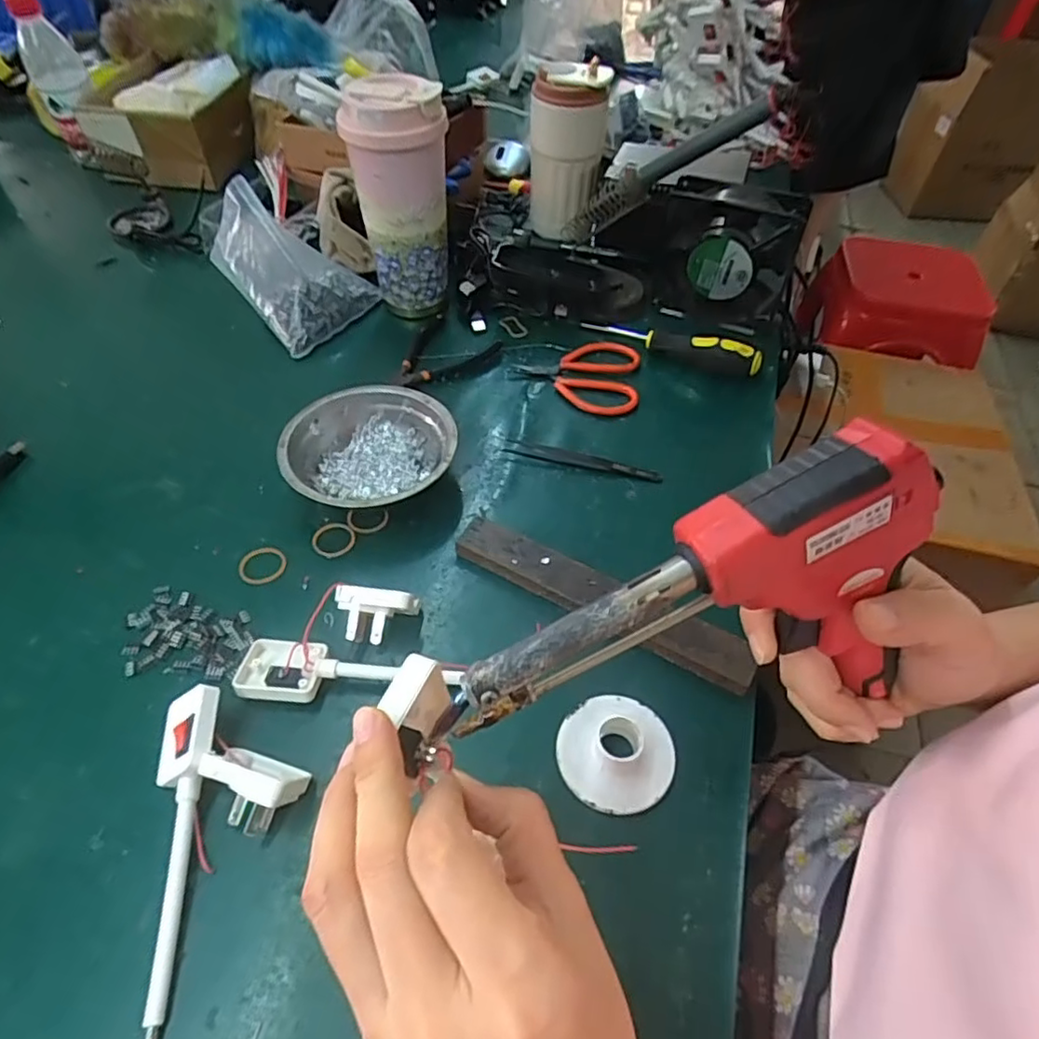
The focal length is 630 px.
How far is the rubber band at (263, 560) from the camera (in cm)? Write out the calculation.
Edges: (237, 566), (287, 566)
Real span across the view ≈ 3.5 cm
Apparent span = 287 - 237 = 50 px
Distance = focal length × real span / apparent span = 630 × 3.5 / 50 = 44.1 cm
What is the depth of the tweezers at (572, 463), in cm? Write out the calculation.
Edges: (502, 445), (661, 478)
Real span across the view ≈ 13.2 cm
Apparent span = √((661 - 502)² + (478 - 445)²) = 162 px
Distance = focal length × real span / apparent span = 630 × 13.2 / 162 = 51.3 cm
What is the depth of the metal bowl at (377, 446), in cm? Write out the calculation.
Edges: (276, 456), (458, 436)
Real span across the view ≈ 14.1 cm
Apparent span = √((458 - 276)² + (456 - 436)²) = 183 px
Distance = focal length × real span / apparent span = 630 × 14.1 / 183 = 48.5 cm
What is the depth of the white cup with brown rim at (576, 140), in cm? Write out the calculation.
Edges: (574, 62), (555, 239)
Real span across the view ≈ 18.5 cm
Apparent span = √((574 - 555)² + (239 - 62)²) = 178 px
Distance = focal length × real span / apparent span = 630 × 18.5 / 178 = 65.5 cm
